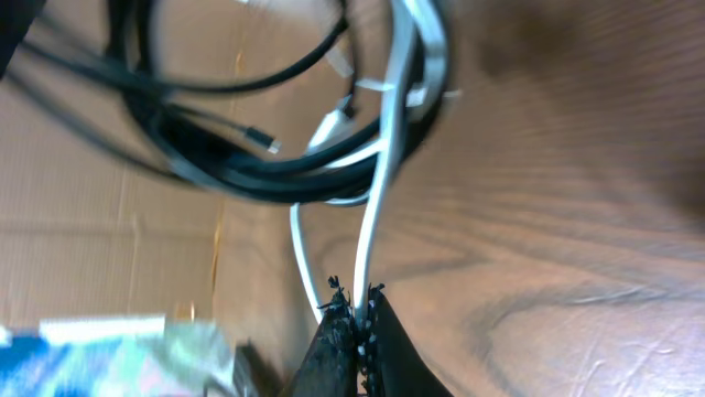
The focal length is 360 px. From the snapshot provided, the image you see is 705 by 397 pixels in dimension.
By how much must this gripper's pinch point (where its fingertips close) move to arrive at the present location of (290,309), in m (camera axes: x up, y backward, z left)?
(-0.101, -0.337, 0.071)

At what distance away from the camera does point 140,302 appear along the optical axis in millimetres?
842

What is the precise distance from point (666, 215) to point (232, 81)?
921 mm

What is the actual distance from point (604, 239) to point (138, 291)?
94.4 cm

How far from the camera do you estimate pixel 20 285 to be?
0.738 m

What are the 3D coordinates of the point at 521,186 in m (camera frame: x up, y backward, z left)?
(0.005, -0.176, -0.085)

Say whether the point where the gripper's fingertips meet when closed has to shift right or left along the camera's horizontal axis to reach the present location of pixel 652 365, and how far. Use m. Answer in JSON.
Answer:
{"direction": "right", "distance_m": 0.106}

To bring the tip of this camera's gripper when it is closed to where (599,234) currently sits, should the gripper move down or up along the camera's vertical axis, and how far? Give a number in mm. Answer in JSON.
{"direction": "up", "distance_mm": 20}

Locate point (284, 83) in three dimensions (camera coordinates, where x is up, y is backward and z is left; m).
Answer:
(0.174, -0.546, 0.099)

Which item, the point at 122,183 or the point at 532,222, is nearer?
the point at 532,222

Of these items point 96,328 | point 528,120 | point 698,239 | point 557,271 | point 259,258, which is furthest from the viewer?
point 96,328

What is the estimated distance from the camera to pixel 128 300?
0.830 metres

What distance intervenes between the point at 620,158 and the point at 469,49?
112 millimetres

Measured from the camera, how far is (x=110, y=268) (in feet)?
2.661

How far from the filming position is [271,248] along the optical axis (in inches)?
20.37

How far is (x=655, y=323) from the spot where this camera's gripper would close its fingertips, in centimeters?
11.2

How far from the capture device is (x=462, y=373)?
0.196 m

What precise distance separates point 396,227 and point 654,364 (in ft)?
0.528

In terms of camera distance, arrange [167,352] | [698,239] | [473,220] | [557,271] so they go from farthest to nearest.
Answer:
[167,352] > [473,220] > [557,271] > [698,239]

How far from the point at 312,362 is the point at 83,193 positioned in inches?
36.25

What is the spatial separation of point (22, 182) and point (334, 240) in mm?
770

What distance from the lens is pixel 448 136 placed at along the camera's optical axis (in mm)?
224

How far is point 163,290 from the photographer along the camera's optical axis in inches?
34.09

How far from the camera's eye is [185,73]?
0.844 meters

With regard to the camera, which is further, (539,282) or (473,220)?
(473,220)

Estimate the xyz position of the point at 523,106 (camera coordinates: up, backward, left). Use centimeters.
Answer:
(4.6, -17.9, -8.8)

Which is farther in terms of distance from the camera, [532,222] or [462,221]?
[462,221]
